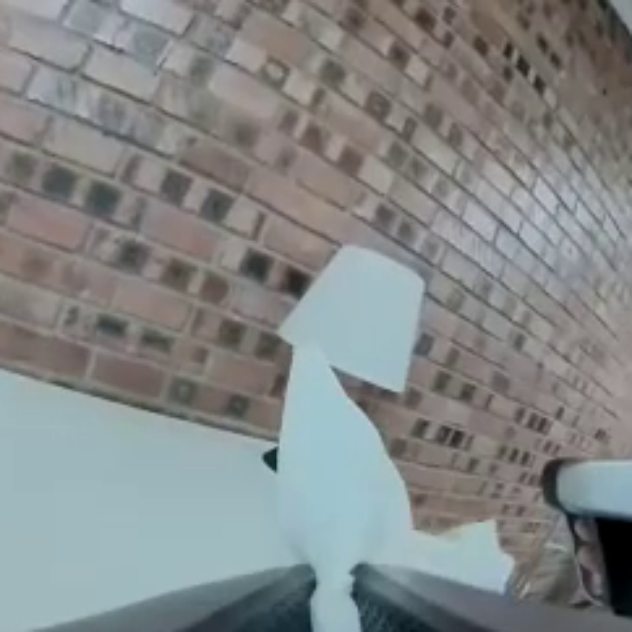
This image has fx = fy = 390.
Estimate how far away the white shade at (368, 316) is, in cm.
57.3
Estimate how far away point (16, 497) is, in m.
0.298
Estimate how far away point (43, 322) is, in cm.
53.0
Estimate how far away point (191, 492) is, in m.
0.449
